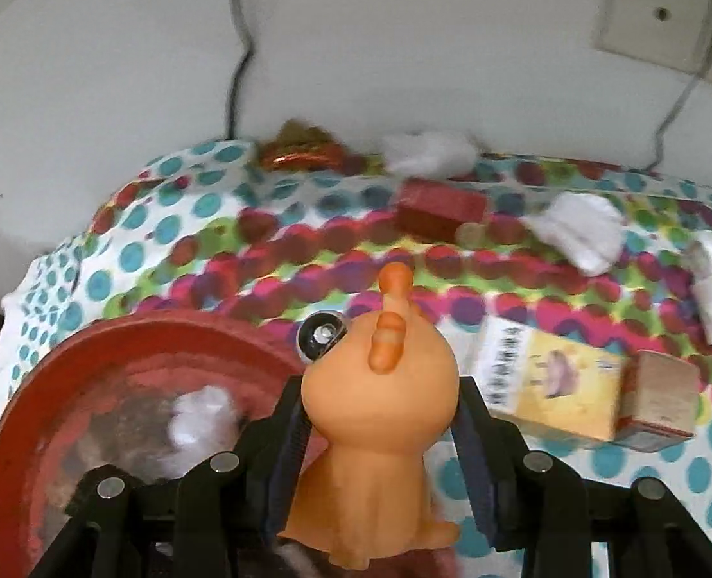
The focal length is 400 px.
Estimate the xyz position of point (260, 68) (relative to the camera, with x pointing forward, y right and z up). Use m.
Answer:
(0.266, -0.076, 0.170)

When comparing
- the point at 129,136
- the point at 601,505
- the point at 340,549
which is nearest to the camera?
the point at 601,505

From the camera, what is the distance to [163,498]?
0.227ft

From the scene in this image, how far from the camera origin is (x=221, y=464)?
0.07 meters

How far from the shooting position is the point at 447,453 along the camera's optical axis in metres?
0.20

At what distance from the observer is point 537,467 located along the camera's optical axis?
0.229ft

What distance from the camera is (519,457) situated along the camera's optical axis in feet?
0.24

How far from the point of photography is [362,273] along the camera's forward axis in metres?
0.26

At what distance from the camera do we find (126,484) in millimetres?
66

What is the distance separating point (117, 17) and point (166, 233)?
19.0 centimetres

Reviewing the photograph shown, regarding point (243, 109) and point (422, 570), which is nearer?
point (422, 570)

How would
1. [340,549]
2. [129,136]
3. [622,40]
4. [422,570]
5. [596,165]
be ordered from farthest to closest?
[129,136], [596,165], [622,40], [422,570], [340,549]

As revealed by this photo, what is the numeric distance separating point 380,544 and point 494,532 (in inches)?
1.35

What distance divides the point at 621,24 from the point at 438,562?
0.34m

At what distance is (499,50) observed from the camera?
22.9 centimetres

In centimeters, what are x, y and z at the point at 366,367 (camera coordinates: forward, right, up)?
(9.5, 0.2, -1.9)

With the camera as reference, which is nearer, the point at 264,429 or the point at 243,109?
the point at 264,429

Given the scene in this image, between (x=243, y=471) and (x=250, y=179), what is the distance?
0.891 ft

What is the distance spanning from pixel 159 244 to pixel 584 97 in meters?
0.35

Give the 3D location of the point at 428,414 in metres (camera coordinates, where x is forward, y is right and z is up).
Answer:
(0.095, 0.018, -0.032)

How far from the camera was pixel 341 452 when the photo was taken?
0.09m

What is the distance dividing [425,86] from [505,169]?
95 mm

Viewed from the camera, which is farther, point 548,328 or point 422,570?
point 548,328
